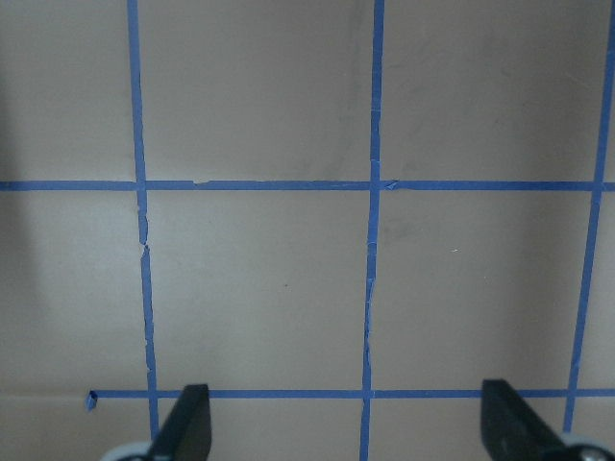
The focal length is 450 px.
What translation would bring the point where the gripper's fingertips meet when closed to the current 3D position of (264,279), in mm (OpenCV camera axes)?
(-60, -6, 324)

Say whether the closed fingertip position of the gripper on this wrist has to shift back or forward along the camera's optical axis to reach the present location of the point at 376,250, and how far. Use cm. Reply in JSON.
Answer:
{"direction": "forward", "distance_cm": 32.0}

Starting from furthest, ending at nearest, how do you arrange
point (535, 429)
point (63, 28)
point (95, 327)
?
point (95, 327) > point (63, 28) > point (535, 429)

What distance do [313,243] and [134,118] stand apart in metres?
0.225

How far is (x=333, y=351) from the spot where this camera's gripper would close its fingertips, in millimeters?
347

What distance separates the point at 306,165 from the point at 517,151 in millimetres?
221

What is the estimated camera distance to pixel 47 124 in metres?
0.454

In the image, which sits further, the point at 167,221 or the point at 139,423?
the point at 139,423

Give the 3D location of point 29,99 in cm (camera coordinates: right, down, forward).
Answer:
(-28.3, -13.5, 44.9)

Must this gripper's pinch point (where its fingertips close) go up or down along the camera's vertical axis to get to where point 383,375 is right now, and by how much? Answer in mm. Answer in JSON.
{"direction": "down", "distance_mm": 104}

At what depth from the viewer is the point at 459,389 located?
508 mm

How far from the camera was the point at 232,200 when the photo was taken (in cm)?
46.9

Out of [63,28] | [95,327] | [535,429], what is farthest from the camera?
[95,327]

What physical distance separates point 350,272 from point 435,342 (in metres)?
0.126

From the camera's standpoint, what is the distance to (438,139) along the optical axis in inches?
18.14

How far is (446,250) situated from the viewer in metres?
0.481

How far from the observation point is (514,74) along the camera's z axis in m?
0.450

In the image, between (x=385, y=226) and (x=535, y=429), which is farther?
(x=385, y=226)

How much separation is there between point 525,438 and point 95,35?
1.604ft

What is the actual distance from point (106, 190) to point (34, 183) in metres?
0.075

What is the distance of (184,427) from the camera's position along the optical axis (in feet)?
0.387

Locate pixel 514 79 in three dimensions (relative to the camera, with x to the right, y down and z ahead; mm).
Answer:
(209, -156, 451)

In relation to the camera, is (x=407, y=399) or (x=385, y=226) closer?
(x=385, y=226)

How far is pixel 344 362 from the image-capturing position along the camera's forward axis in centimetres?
50.1

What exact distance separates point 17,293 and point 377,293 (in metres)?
0.391

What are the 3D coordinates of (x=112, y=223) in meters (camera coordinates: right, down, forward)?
(-0.207, -0.010, 0.471)

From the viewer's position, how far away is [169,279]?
18.98 inches
